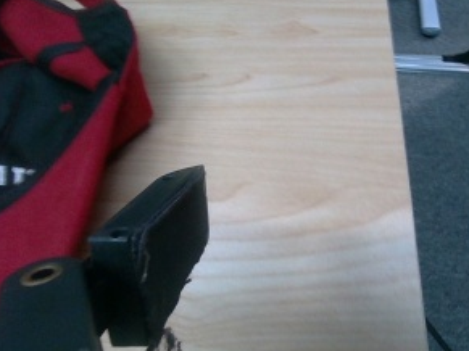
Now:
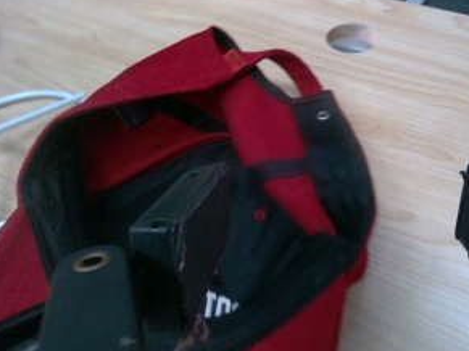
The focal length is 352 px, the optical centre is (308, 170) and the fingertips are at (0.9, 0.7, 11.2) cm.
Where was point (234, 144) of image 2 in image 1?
[16, 47]
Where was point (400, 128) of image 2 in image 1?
[192, 24]
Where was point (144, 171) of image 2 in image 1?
out of view
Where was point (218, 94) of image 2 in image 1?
out of view
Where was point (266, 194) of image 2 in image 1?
[54, 73]
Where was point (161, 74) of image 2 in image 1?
out of view
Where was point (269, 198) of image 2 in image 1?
[59, 77]
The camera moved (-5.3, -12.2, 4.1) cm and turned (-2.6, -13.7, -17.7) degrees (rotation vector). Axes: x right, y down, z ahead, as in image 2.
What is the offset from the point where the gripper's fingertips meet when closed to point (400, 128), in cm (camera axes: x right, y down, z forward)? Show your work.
Same point in image 1: (192, 24)
Lens distortion: small
Corrected for the turn = (192, 24) rotated by (2.6, 13.7, 17.7) degrees = (328, -5)
Disparity in y = -5 - 128 = -133 px
Pixels from centre = -5 - 170 = -175 px
Depth = (focal length * move down - pixels from centre * move ahead) / disparity = (352 * (-12.2) - (-175) * 4.1) / (-133) = (-4294.4 - (-717.5)) / (-133) = -3576.9 / (-133) = 26.9 cm
Right of the camera = (x - centre x) * depth / focal length = (400 - 308) * 26.9 / 352 = 7.0 cm
Down from the camera = (y - centre y) * depth / focal length = (128 - 170) * 26.9 / 352 = -3.2 cm
Offset = (right, down, depth) - fingertips = (7.0, -3.2, 26.9) - (0.9, 0.7, 11.2) = (6.1, -3.9, 15.7) cm
Between the fingers? no
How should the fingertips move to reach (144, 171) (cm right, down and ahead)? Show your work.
Same point in image 1: out of view, so can't triangulate
Depth by eye ~ 24.1 cm
Right of the camera ~ -11.4 cm
Down from the camera ~ 0.1 cm
Offset = (right, down, depth) - fingertips = (-11.4, 0.1, 24.1) - (0.9, 0.7, 11.2) = (-12.3, -0.6, 12.9) cm
Between the fingers? no
